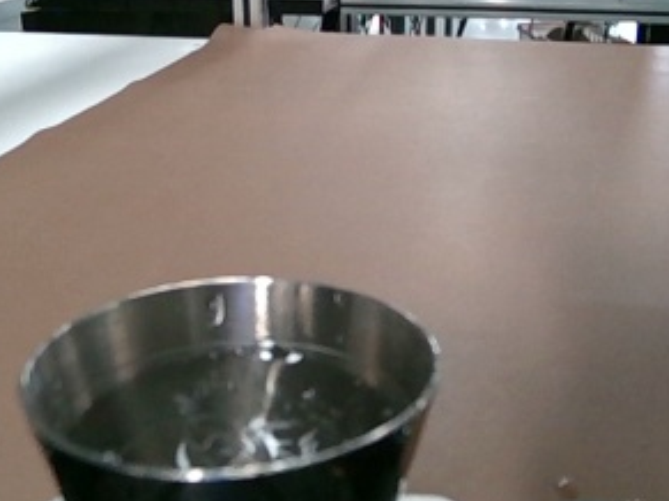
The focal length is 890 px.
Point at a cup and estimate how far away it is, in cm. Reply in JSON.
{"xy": [224, 424], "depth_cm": 16.7}
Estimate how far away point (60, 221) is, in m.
0.59
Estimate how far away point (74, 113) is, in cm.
89.7
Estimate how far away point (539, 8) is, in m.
1.68
